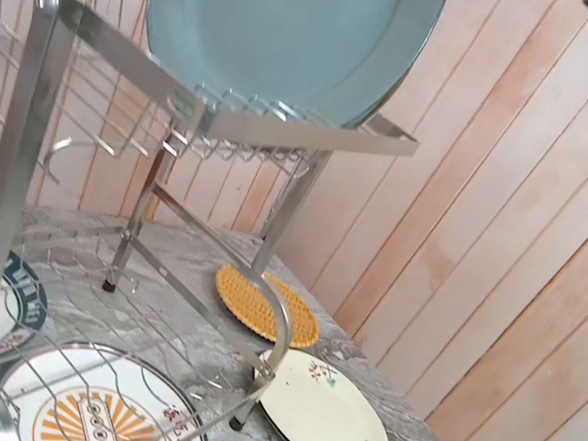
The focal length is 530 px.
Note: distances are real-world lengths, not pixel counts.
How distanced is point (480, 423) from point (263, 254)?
51.0cm

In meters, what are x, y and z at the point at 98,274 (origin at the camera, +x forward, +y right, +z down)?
(0.642, -0.250, 0.065)

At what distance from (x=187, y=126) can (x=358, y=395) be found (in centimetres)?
58.8

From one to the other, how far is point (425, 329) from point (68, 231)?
58.4 centimetres

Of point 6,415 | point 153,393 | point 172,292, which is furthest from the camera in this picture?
point 172,292

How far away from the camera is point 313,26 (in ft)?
1.344

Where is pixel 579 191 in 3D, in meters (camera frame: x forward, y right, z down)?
(0.793, 0.392, -0.029)

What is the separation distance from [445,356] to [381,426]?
0.236 meters

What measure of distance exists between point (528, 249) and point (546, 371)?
0.169m

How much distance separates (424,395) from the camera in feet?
2.883

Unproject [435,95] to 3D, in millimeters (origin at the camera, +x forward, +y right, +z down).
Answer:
(936, 225, -183)

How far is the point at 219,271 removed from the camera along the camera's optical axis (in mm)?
772

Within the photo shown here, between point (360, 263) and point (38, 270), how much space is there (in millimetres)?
575

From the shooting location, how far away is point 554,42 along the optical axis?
839 mm

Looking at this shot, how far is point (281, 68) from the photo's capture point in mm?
413

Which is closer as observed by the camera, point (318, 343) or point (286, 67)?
point (286, 67)

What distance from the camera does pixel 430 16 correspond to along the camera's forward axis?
0.371m

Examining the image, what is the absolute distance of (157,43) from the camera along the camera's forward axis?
16.52 inches

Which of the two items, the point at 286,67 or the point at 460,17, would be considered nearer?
the point at 286,67

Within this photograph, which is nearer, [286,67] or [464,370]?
[286,67]

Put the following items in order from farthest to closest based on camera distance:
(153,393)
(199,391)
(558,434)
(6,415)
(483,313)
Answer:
(483,313) → (558,434) → (199,391) → (153,393) → (6,415)

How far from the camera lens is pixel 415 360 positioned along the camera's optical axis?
897mm

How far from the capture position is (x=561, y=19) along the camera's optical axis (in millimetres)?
838
